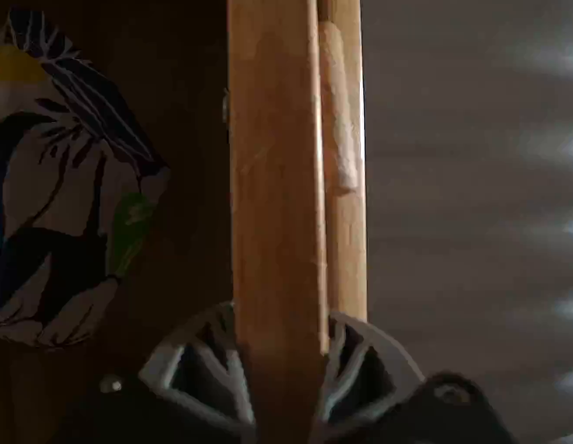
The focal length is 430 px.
**Compared with the spot at pixel (274, 71), is the spot at pixel (402, 221) farther from the camera?**
yes

**Distance of the spot at pixel (457, 242) relative to the spot at pixel (402, 221) in mm? Digits only.**
167

**Give me the range from the camera to the spot at pixel (552, 270). Give it in mm. Digits only.**
1151

**Depth to the spot at pixel (74, 113), please. Give it in mm. Digits only.**
228

**Who's closer to the camera, the spot at pixel (457, 242) or the spot at pixel (42, 435)?**
spot at pixel (42, 435)

